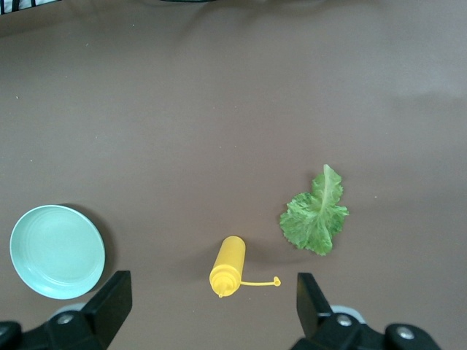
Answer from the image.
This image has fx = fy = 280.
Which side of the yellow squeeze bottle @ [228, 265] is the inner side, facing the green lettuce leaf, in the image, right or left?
Right.

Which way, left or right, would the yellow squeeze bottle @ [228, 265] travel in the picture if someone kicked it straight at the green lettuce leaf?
Right.

